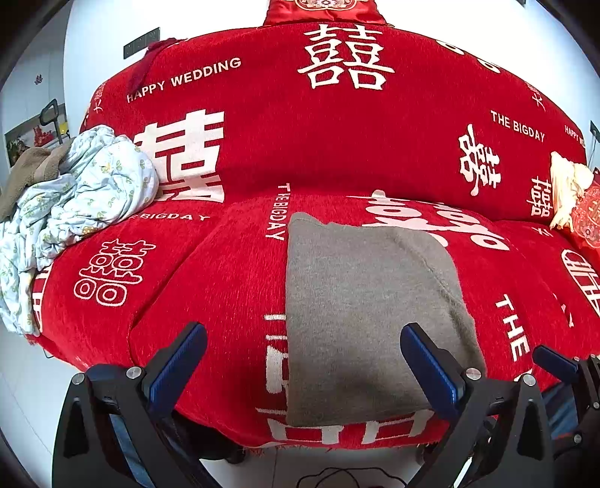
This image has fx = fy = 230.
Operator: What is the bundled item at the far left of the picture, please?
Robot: A crumpled, light-coloured patterned fabric
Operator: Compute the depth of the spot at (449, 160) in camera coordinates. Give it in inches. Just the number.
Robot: 19.2
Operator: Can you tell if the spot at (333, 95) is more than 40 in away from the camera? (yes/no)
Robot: No.
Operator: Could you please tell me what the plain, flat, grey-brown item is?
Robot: A piece of folded cloth
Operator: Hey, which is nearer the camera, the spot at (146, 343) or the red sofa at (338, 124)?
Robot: spot at (146, 343)
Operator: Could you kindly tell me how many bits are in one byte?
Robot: Eight bits
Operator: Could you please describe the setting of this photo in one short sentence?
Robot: It is an indoor room with a covered sofa against a white wall.
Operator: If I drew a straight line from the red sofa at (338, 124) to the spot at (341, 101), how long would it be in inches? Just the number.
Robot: 2.6
